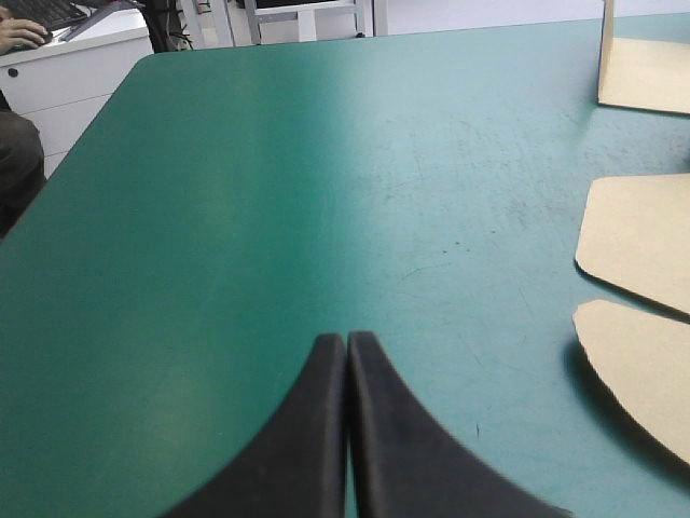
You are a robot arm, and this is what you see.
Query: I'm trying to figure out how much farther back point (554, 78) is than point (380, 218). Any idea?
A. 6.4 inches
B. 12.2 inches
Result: A. 6.4 inches
